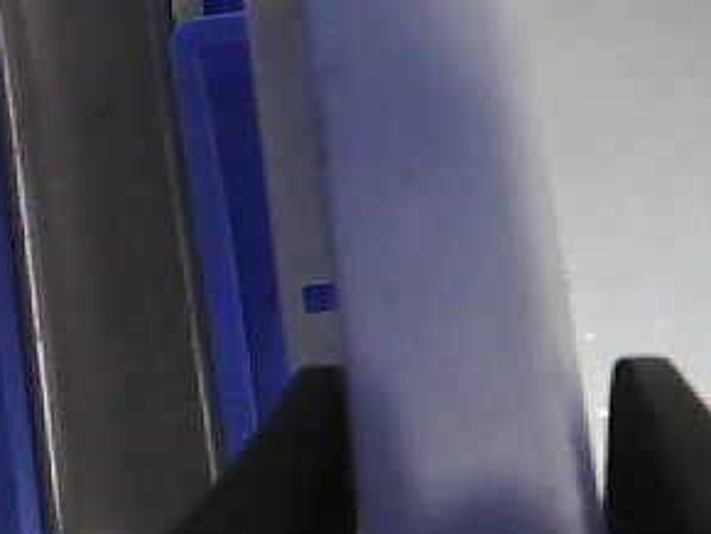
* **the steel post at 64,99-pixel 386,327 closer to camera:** Pixel 386,327
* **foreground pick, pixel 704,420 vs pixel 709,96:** Pixel 704,420
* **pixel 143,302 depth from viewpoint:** 11.7 inches
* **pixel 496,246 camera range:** 3.6 inches
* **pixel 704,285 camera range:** 11.9 inches
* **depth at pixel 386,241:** 3.6 inches
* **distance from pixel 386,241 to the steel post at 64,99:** 9.1 inches
